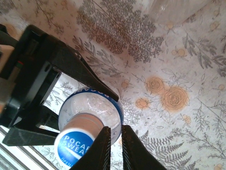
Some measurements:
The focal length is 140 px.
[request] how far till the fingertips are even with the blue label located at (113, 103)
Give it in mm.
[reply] The blue label located at (113, 103): 39 millimeters.
